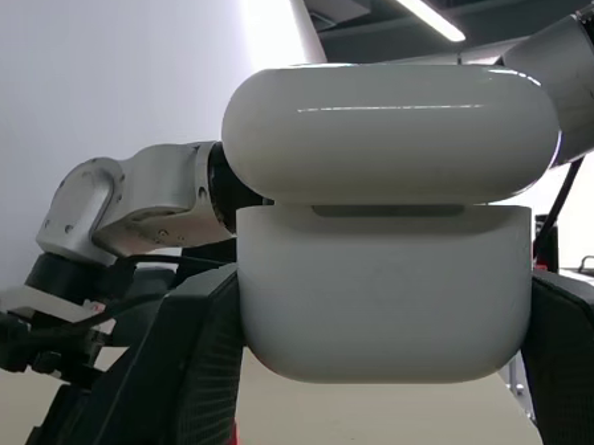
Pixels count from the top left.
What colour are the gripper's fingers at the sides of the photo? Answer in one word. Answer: Black
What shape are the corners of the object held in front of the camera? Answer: Rounded.
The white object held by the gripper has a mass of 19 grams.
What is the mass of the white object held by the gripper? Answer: 19 grams.
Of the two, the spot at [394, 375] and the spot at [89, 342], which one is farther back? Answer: spot at [89, 342]
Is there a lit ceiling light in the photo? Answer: Yes, at the top.
